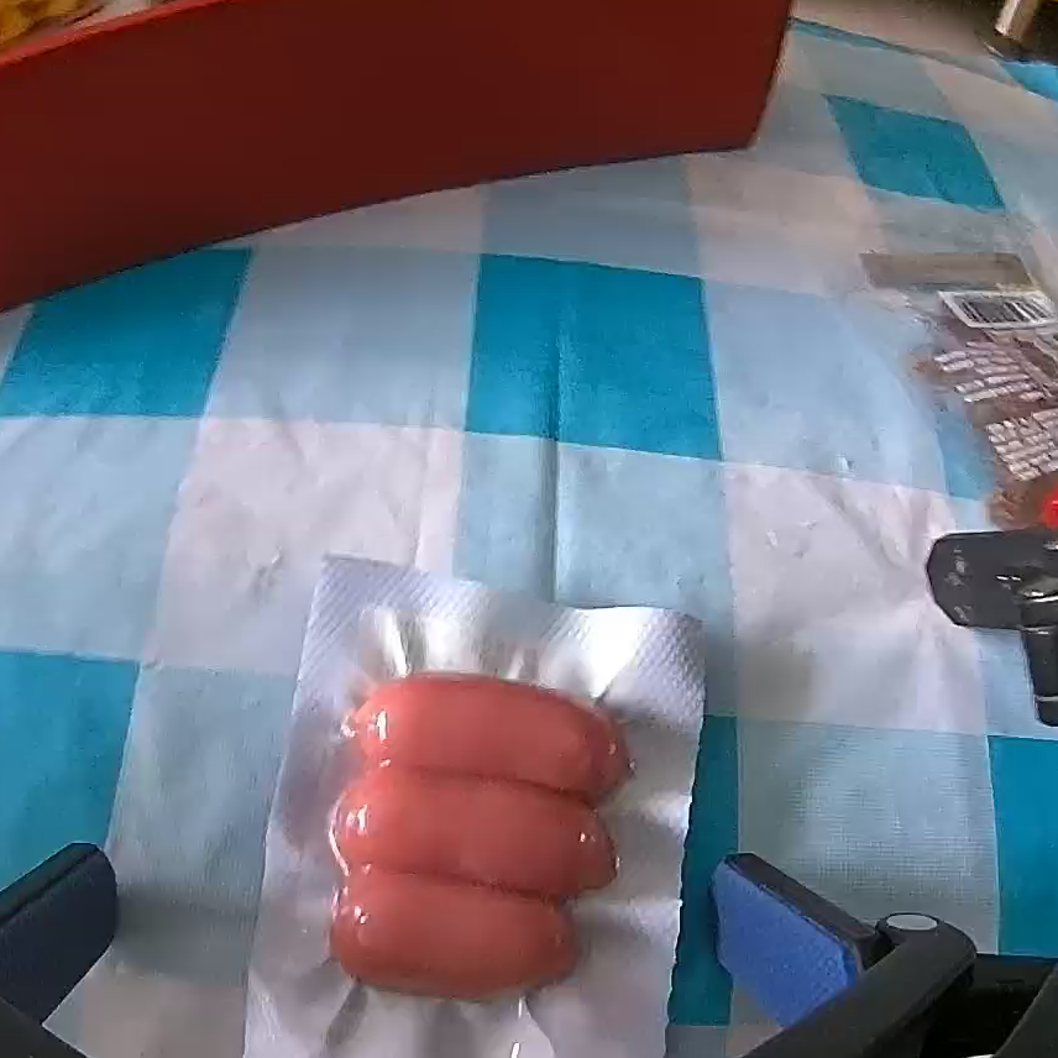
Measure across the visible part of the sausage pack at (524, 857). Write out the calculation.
Physical span ≈ 6.9 cm
Edges: (268, 826), (679, 877)
Span in pixels = √((679 - 268)² + (877 - 826)²) = 414 px
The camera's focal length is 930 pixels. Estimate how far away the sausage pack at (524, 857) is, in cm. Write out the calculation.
Depth = focal length · physical span / span in pixels = 930 · 6.9 / 414 = 15.5 cm
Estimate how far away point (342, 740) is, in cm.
15.6
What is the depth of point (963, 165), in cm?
23.2
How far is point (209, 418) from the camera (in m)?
0.188
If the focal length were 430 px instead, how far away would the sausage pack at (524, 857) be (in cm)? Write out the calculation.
Depth = focal length · physical span / span in pixels = 430 · 6.9 / 414 = 7.2 cm
